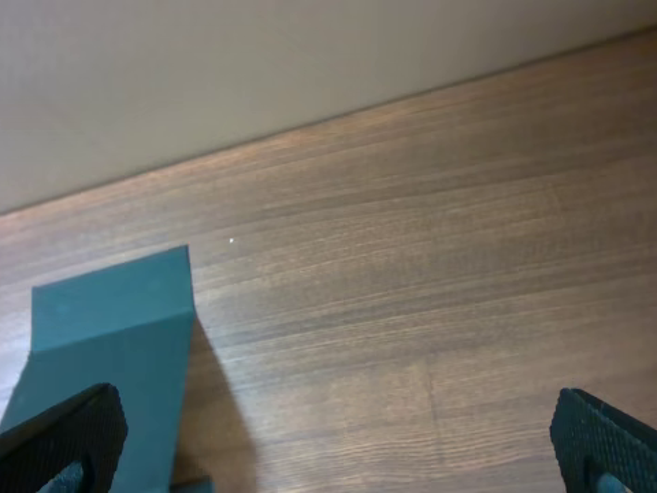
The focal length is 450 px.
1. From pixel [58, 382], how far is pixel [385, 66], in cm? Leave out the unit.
47.1
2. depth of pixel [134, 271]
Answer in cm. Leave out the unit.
51.2
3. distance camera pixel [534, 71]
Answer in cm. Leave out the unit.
48.8
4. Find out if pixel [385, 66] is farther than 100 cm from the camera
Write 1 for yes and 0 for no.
0
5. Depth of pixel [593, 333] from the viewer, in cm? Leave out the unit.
39.8
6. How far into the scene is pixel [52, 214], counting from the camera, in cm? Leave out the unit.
55.9
